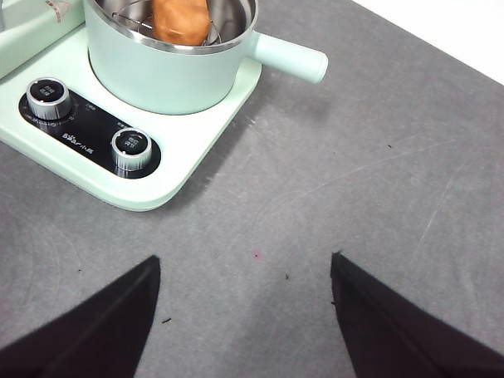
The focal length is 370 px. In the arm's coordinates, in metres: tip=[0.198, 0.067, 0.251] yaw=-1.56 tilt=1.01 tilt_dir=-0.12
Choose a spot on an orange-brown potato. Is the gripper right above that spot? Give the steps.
Orange-brown potato: at (182, 20)
Where the gripper would land: (181, 377)
Gap right in the picture ≈ -0.042 m
Gap up in the picture ≈ 0.262 m
Picture right, in the arm's axes = (cos(yaw), sin(yaw)) = (cos(-1.56), sin(-1.56)) = (0.011, -1.000)
Picture up, in the arm's axes = (-sin(yaw), cos(yaw)) = (1.000, 0.011)
Move = gap right × picture right + gap up × picture up = -0.042 × (0.011, -1.000) + 0.262 × (1.000, 0.011) = (0.262, 0.045) m
New position = tip + move = (0.198, 0.067) + (0.262, 0.045) = (0.460, 0.112) m
Length of the move = √(0.262² + 0.045²) = 0.266 m
Lined up (within 0.02 m)? 0.266 ≥ 0.02, so no
